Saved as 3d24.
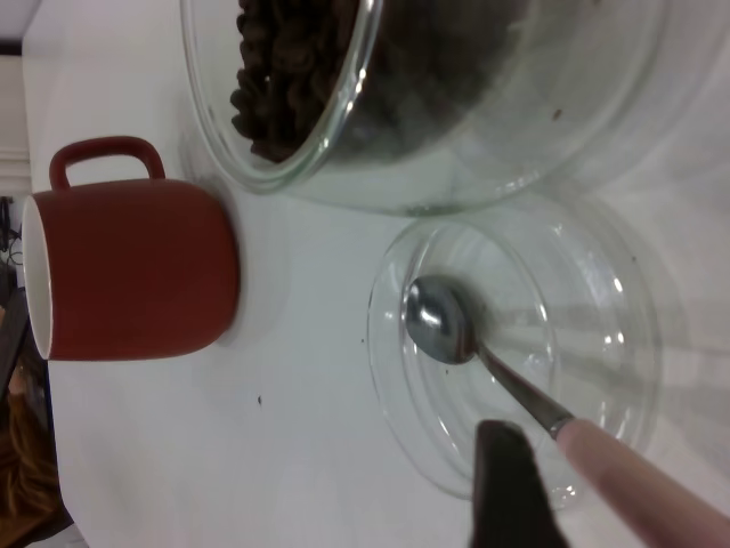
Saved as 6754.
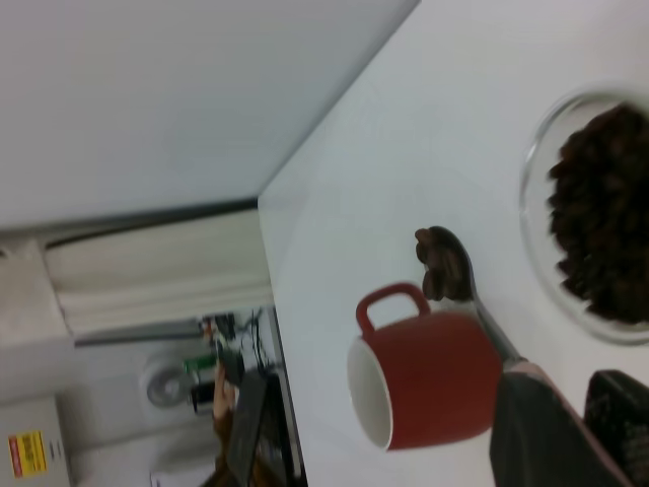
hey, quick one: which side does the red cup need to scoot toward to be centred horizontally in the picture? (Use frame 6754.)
left
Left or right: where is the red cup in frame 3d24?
left
